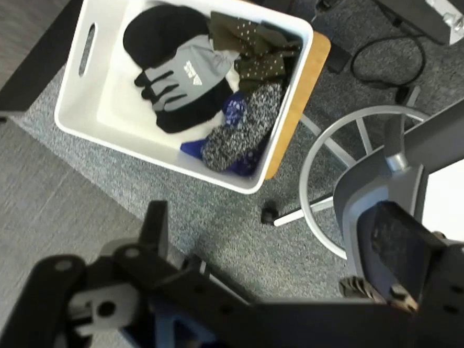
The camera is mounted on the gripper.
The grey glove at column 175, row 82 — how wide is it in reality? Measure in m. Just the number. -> 0.095
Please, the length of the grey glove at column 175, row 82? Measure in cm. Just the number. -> 17.1
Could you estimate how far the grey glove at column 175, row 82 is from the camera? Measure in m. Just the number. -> 0.751
